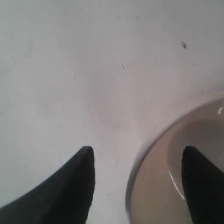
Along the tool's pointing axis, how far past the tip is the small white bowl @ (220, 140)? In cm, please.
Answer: Approx. 4.0cm
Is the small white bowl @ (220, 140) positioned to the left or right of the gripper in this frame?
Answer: Right
